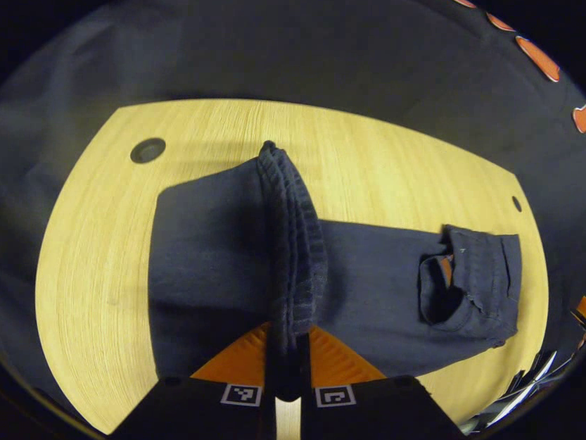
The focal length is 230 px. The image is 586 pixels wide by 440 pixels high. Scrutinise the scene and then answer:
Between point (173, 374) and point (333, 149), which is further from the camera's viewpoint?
point (333, 149)

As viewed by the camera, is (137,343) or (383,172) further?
(383,172)

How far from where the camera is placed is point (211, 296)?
185 millimetres

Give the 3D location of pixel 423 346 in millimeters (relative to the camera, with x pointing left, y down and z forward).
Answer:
(-147, 156, 181)

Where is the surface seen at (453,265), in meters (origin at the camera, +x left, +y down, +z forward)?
(-0.192, 0.059, 0.214)

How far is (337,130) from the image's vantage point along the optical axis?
14.10 inches

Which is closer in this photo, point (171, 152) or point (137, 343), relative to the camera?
point (137, 343)

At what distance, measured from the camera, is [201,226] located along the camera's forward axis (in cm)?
22.1

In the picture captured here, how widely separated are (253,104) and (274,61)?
10.5 cm

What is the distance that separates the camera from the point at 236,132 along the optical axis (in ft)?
1.03

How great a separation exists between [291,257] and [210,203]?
128 mm

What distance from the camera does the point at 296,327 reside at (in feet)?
0.41

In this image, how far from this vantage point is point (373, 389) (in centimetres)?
6.1

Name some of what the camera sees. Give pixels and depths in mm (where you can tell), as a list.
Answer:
- jeans (373, 288): 215 mm
- waist (472, 291)

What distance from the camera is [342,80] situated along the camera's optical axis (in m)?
0.31

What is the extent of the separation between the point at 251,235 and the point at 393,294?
0.548 ft

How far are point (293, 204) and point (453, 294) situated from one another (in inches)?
8.41

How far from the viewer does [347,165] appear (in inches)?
12.59
